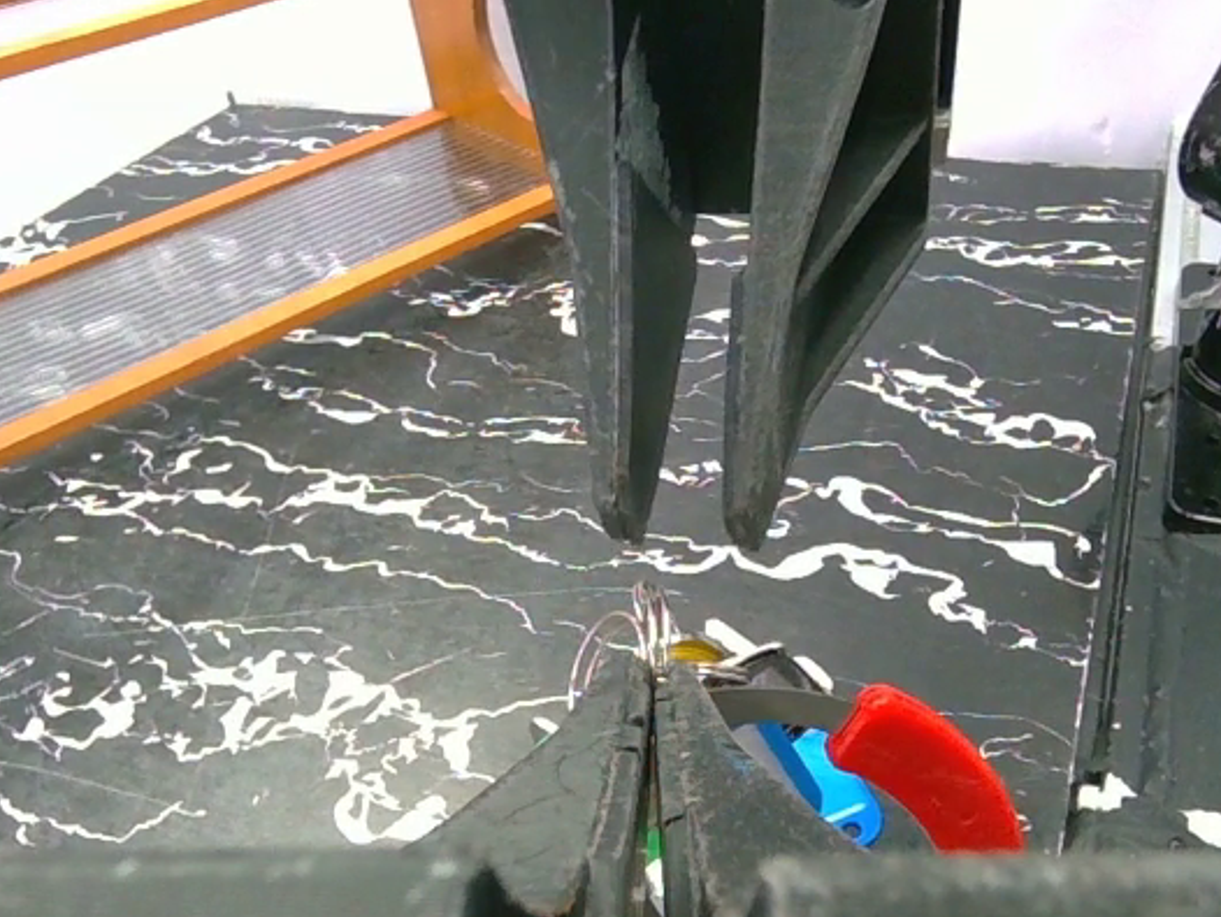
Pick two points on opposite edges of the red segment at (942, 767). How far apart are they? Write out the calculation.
Real span ≈ 1.6 cm
Edges: (909, 809), (966, 739)
Apparent span = √((966 − 909)² + (809 − 739)²) = 90 px
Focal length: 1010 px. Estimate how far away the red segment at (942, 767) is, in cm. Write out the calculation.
Distance from the camera = focal length × real span ÷ apparent span = 1010 × 1.6 ÷ 90 = 18.0 cm
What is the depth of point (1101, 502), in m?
0.40
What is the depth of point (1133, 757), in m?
0.32
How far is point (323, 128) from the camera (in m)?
0.77
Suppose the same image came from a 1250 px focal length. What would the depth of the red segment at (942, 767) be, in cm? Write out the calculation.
Distance from the camera = focal length × real span ÷ apparent span = 1250 × 1.6 ÷ 90 = 22.2 cm
